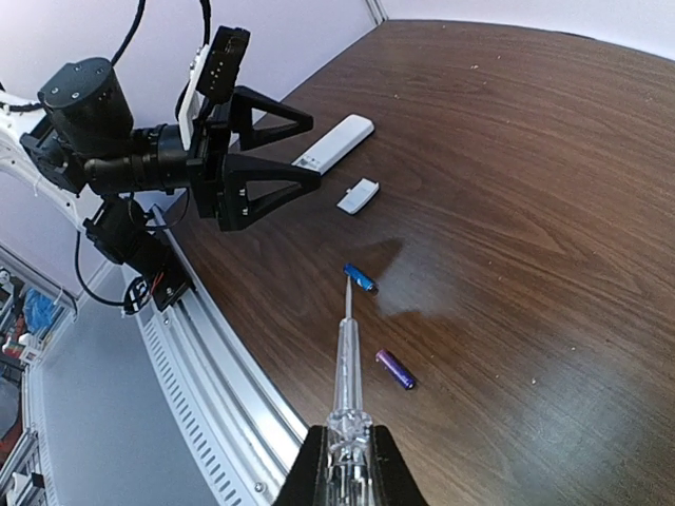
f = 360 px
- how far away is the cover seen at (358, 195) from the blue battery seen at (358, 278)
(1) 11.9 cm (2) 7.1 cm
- (1) 11.9 cm
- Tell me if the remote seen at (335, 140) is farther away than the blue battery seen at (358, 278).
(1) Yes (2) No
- (1) Yes
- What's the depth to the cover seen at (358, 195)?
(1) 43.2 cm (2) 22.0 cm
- (1) 43.2 cm
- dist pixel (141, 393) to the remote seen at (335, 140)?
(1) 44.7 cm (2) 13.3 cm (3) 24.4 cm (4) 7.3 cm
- (1) 44.7 cm
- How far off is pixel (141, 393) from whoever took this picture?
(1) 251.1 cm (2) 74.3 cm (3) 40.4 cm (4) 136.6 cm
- (3) 40.4 cm
